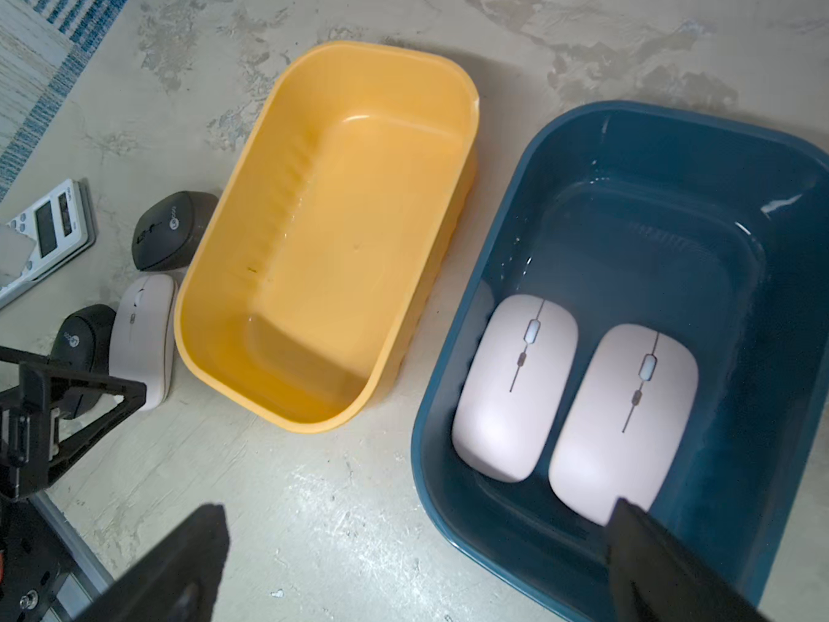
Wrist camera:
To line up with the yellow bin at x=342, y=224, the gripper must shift left.
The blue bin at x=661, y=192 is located 27 centimetres from the end effector's fingertips.
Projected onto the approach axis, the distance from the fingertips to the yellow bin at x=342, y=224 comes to 27 centimetres.
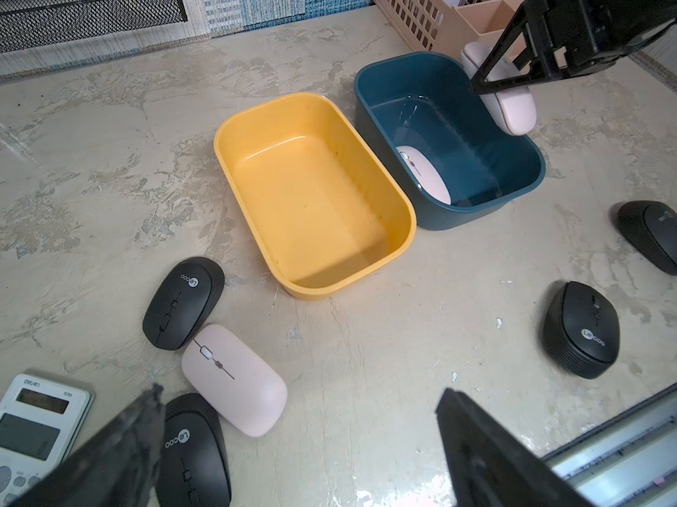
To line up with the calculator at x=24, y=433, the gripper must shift left.
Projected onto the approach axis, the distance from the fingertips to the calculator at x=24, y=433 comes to 9 centimetres.
